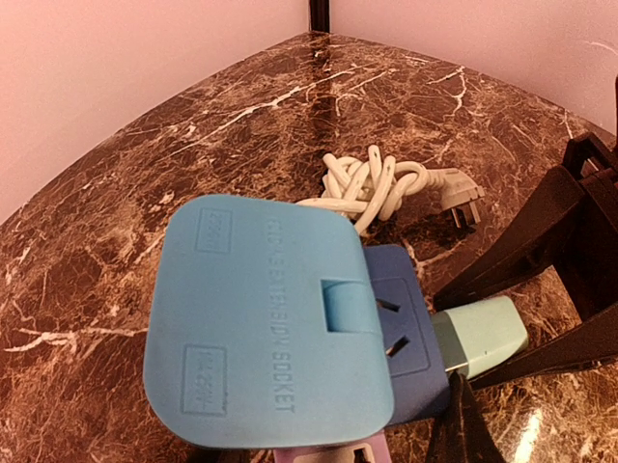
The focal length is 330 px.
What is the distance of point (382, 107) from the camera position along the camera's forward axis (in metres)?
0.34

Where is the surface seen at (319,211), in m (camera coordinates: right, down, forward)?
(0.005, -0.006, 0.094)

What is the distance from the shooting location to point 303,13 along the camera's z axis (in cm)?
56.4

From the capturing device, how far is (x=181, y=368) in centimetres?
5.7

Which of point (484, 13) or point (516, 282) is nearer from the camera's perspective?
point (516, 282)

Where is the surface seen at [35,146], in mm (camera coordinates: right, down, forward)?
(-316, -103, 296)

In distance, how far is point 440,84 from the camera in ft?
1.26

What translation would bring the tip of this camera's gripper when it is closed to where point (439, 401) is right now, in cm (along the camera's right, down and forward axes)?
(3.5, -0.8, -1.6)

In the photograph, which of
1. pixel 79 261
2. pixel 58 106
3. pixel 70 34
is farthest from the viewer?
pixel 58 106

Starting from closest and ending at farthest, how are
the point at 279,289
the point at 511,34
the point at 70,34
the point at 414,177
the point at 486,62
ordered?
1. the point at 279,289
2. the point at 414,177
3. the point at 70,34
4. the point at 511,34
5. the point at 486,62

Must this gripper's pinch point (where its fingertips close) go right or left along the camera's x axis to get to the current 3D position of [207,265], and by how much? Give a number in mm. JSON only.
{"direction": "left", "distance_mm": 24}

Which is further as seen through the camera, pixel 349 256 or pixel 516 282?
pixel 516 282

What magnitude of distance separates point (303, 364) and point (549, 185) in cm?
11.8

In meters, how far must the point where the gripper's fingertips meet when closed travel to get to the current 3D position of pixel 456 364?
0.05

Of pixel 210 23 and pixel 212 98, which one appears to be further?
pixel 210 23

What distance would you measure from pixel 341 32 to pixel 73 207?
59.9cm

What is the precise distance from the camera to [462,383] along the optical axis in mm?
77

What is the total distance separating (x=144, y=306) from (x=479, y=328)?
0.648 ft

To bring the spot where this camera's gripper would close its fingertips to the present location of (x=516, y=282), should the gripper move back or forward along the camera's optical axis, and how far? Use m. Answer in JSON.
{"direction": "forward", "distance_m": 0.041}

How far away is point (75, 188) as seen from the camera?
29.2cm

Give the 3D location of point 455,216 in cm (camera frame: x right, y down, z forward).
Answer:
(11.4, -1.2, 22.6)

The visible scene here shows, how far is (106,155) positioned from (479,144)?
1.325ft

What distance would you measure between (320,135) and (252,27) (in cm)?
32.4

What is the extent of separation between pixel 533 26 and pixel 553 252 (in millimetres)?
481

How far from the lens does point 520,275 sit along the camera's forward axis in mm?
132

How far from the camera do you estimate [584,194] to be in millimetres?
95

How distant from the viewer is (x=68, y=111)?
1.033 ft
